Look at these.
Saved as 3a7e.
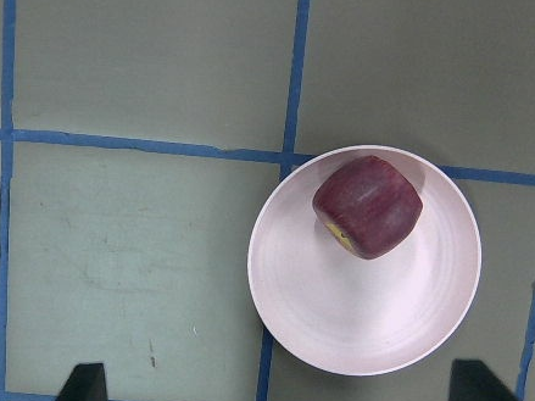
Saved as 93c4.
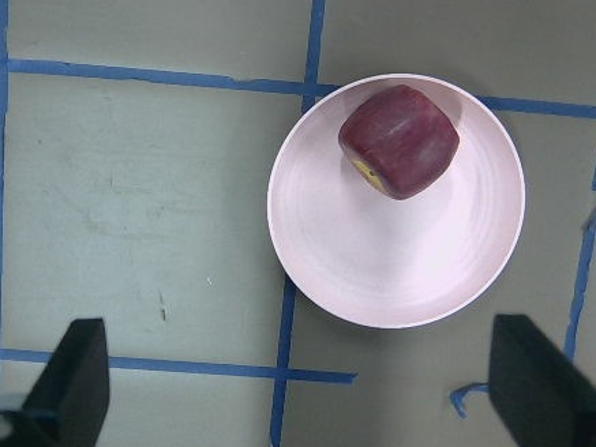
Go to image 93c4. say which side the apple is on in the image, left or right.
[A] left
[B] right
B
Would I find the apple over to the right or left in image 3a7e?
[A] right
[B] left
A
